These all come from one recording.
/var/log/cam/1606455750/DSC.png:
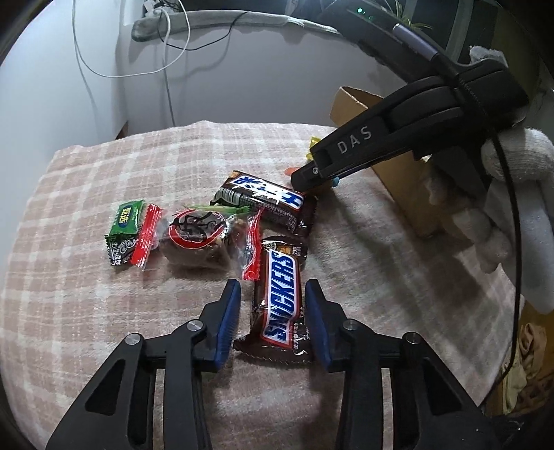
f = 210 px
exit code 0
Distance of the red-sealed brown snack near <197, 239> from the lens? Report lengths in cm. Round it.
11

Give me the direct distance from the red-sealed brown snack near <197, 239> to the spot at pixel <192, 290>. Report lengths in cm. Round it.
3

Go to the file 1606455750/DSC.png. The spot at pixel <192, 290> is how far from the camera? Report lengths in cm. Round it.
12

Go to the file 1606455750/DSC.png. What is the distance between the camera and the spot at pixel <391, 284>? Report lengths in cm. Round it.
14

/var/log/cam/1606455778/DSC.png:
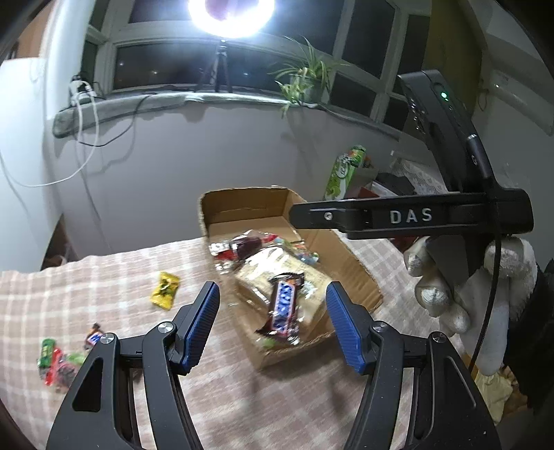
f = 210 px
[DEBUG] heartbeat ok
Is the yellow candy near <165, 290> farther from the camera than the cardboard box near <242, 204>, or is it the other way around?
cardboard box

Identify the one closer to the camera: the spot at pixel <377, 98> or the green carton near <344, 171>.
green carton near <344, 171>

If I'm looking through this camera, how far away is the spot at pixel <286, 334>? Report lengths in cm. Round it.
18

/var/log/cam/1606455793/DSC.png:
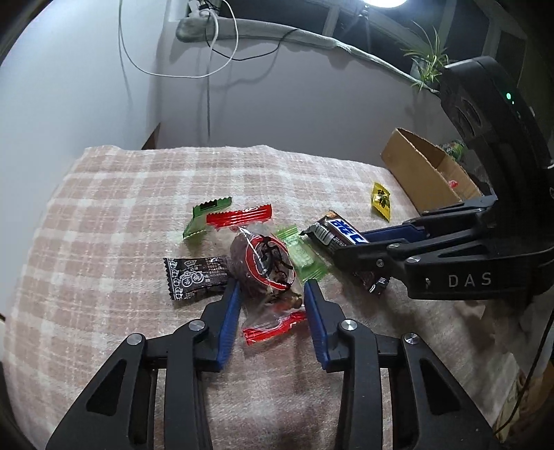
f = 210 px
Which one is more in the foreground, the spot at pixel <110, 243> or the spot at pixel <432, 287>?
spot at pixel <432, 287>

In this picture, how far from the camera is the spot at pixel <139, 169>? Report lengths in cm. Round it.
17

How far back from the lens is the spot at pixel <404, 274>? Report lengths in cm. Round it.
8

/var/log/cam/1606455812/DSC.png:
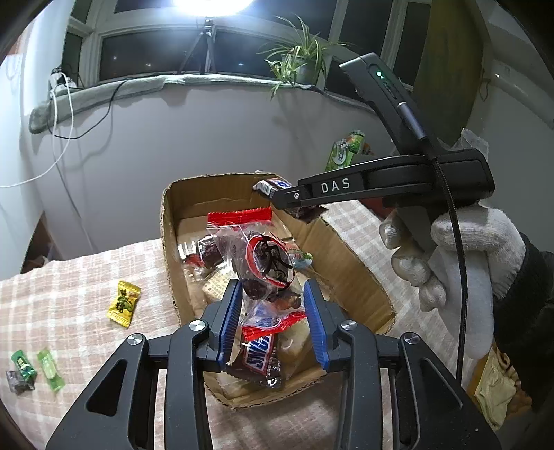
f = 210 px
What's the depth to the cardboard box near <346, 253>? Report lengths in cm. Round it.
22

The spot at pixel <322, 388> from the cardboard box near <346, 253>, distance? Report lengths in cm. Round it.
14

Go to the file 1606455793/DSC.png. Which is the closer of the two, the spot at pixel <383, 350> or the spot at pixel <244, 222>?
spot at pixel <383, 350>

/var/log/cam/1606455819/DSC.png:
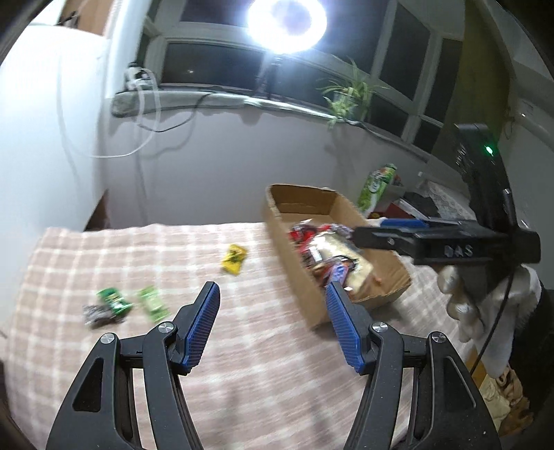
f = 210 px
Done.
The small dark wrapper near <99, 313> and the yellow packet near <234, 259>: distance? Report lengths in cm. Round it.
20

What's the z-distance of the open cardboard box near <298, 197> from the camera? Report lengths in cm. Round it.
42

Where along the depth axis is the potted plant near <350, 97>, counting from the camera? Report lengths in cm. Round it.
62

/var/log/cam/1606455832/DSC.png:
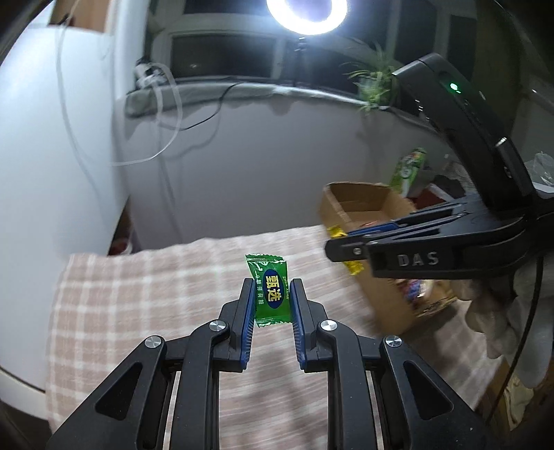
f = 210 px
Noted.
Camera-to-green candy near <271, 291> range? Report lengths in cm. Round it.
12

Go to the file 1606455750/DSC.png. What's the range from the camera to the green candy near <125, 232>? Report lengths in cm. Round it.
12

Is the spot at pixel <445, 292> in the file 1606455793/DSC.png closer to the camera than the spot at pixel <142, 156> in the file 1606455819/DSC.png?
yes

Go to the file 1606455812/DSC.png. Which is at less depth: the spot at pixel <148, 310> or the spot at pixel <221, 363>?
spot at pixel <221, 363>

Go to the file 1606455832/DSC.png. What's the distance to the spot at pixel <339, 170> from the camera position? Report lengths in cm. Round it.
76

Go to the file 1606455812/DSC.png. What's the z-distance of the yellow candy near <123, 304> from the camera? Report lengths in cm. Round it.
17

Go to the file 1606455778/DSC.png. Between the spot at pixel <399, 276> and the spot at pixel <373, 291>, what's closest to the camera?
spot at pixel <373, 291>

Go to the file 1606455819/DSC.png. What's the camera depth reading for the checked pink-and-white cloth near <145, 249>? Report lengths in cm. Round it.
27

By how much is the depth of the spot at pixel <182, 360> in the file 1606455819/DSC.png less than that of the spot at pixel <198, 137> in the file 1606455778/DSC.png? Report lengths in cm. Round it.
51

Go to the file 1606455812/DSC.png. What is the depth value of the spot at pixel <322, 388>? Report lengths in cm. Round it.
15

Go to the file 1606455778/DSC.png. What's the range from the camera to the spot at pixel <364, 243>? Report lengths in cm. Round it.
40

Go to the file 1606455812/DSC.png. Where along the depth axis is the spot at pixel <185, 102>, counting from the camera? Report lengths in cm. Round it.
45

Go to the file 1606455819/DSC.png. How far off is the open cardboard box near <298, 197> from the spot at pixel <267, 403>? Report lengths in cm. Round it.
35

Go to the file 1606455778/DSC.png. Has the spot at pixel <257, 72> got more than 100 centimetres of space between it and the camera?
no

